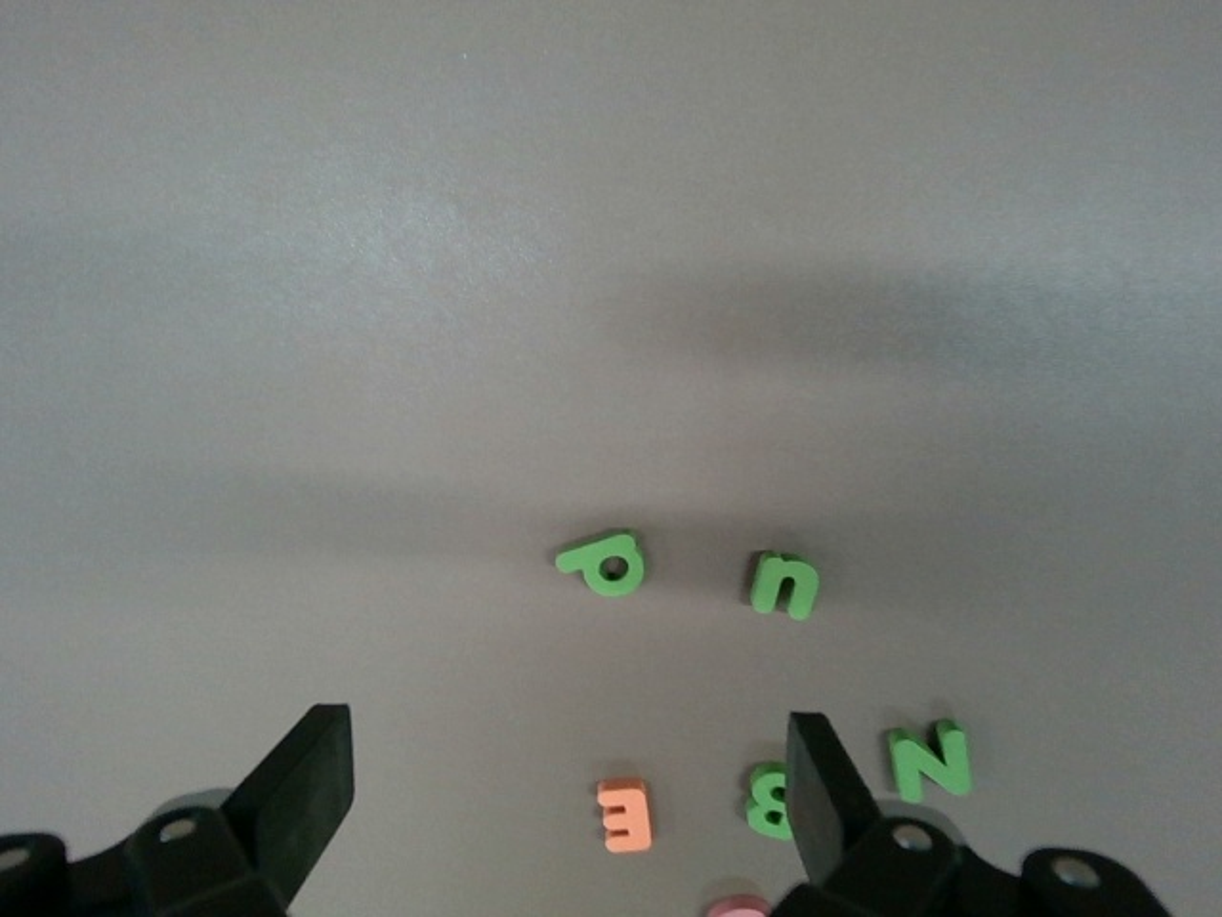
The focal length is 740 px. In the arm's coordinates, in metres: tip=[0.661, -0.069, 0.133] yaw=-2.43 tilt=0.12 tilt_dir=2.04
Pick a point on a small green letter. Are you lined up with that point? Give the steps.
Small green letter: pixel (608, 562)
Where the gripper would land: (600, 556)
Error right in the picture ≈ 0.002 m
Error up in the picture ≈ -0.005 m
Picture right, in the arm's axes = (cos(yaw), sin(yaw)) = (cos(-2.43), sin(-2.43)) = (-0.757, -0.653)
Picture up, in the arm's axes = (-sin(yaw), cos(yaw)) = (0.653, -0.757)
Move = error right · picture right + error up · picture up = 0.002 · (-0.757, -0.653) + (-0.005) · (0.653, -0.757) = (-0.005, 0.002) m
Goal = tip + move = (0.661, -0.069) + (-0.005, 0.002) = (0.656, -0.067) m
Distance to move = √((-0.005)² + 0.002²) = 0.005 m
Lined up (within 0.02 m)? 0.005 < 0.02, so yes
